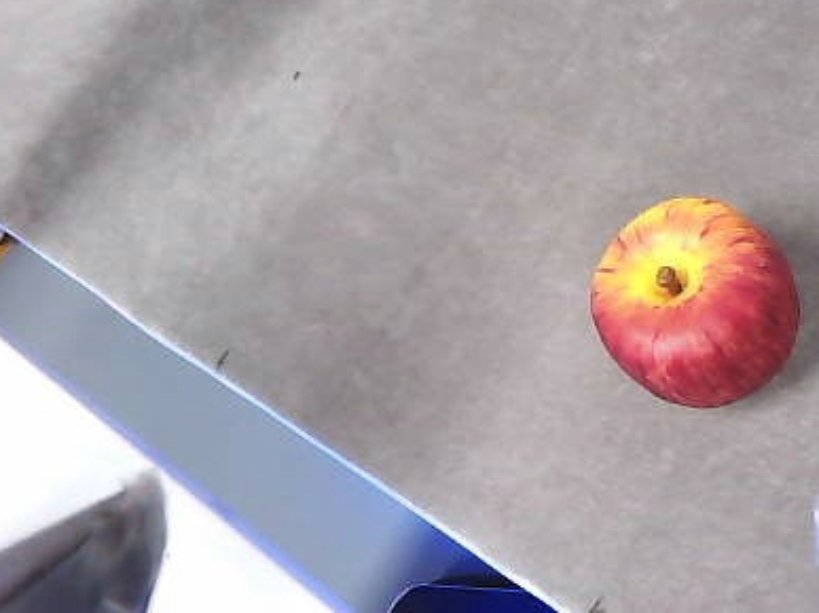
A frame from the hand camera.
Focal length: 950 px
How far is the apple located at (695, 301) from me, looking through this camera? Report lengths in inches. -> 12.4in
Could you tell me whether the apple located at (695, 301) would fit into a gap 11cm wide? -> Yes
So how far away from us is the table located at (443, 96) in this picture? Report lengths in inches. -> 18.3in
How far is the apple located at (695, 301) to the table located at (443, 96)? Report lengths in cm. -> 20.4cm
